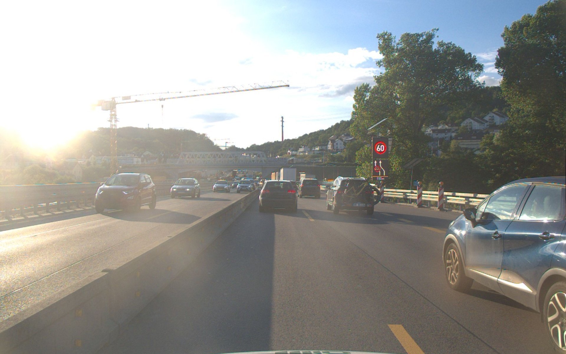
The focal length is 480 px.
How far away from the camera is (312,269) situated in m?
8.04

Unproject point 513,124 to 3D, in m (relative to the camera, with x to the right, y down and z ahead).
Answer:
(33.74, -7.05, 70.97)

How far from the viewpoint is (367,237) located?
12626 millimetres

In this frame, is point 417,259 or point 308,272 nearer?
point 308,272

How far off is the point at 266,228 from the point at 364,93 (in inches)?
2577

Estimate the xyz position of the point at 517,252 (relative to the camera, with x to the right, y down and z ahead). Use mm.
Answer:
(2439, 796, 5050)

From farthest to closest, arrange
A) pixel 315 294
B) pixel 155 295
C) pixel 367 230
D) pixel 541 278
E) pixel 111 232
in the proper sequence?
1. pixel 367 230
2. pixel 111 232
3. pixel 315 294
4. pixel 155 295
5. pixel 541 278

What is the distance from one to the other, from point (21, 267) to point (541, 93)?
6763cm

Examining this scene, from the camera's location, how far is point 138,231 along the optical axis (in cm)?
1336

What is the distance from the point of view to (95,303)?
4082 mm

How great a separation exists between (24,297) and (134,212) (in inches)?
555

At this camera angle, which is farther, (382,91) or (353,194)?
(382,91)

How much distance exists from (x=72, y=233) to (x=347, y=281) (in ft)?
28.3

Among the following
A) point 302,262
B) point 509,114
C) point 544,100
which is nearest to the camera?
point 302,262

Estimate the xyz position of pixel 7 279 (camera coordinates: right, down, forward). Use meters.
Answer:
(-4.05, 1.45, 6.90)

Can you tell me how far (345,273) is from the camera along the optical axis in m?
7.78

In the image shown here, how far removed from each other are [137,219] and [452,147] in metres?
57.9

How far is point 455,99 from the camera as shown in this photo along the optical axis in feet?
216

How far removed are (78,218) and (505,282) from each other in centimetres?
1543

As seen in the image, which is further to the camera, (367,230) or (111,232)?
(367,230)

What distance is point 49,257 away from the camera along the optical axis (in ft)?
28.8

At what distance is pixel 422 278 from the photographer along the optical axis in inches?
292

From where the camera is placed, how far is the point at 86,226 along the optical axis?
48.1ft
